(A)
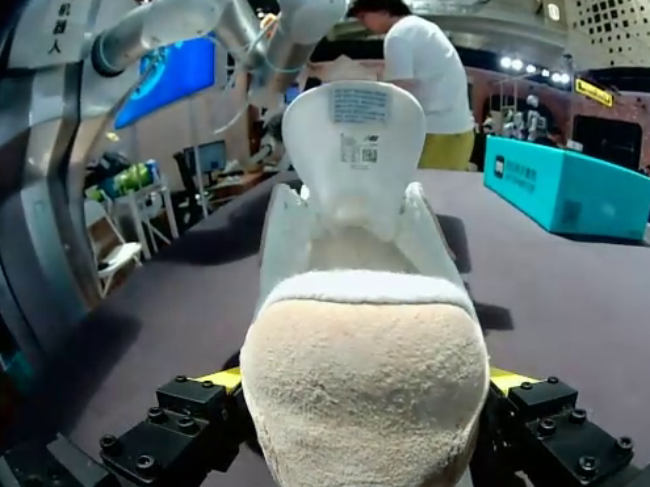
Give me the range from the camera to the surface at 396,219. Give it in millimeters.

Approximately 147 millimetres.

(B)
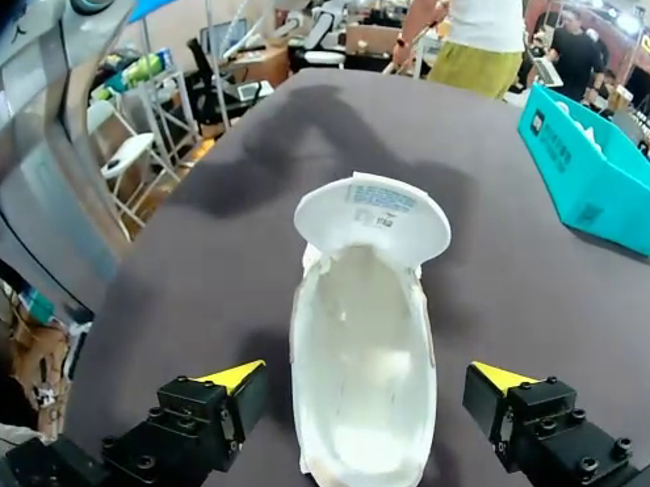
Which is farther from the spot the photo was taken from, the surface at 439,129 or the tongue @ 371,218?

The surface at 439,129 is more distant.

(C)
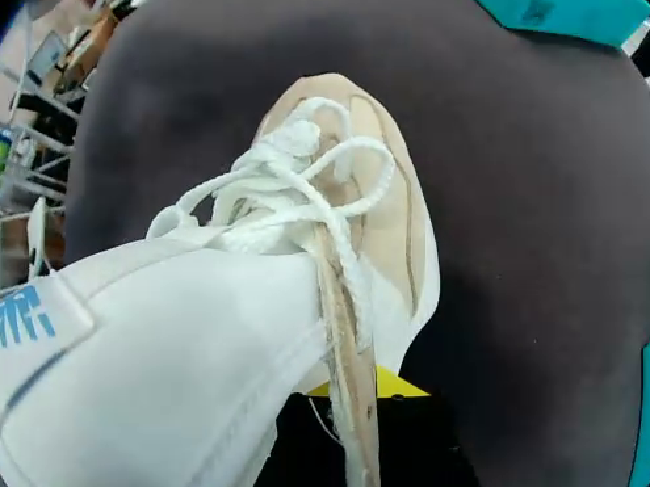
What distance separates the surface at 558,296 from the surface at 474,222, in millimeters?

About 98 millimetres apart.

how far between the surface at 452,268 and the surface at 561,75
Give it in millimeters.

Estimated: 280 millimetres.

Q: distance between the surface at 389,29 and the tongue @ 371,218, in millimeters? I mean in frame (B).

2647 millimetres

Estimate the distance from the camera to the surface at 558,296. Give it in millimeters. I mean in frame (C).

Around 162 millimetres.

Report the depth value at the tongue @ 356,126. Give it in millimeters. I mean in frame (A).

It's about 138 millimetres away.

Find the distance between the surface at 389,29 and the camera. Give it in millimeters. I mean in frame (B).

Close to 1895 millimetres.

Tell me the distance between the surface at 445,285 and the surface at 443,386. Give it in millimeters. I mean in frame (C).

I get 77 millimetres.

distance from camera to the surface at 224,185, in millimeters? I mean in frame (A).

Somewhere near 2587 millimetres.

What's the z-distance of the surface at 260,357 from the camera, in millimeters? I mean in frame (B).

I'd say 239 millimetres.

